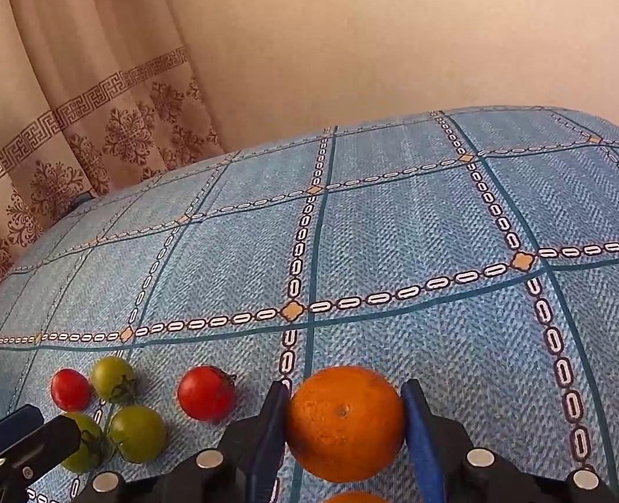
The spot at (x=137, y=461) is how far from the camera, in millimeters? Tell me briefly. Along the camera's viewing axis, the spot at (x=137, y=461) is 139 mm out.
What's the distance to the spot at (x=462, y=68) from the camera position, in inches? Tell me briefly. The spot at (x=462, y=68) has a depth from the camera of 32.6 in.
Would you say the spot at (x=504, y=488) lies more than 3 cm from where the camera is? Yes
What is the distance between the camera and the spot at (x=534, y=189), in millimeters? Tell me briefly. In camera coordinates, the spot at (x=534, y=189) has a depth of 206 mm.
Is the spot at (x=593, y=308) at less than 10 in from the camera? Yes
